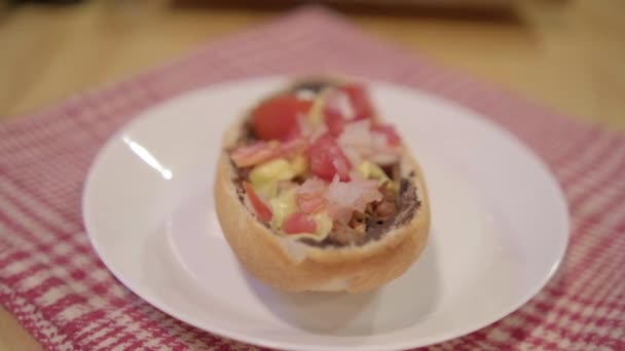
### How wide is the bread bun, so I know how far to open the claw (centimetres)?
7.7 cm

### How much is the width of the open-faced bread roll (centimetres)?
9.1 cm

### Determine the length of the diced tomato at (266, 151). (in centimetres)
3.4 cm

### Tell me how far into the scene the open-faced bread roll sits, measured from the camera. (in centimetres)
36.4 cm

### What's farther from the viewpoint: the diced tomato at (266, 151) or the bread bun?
The diced tomato

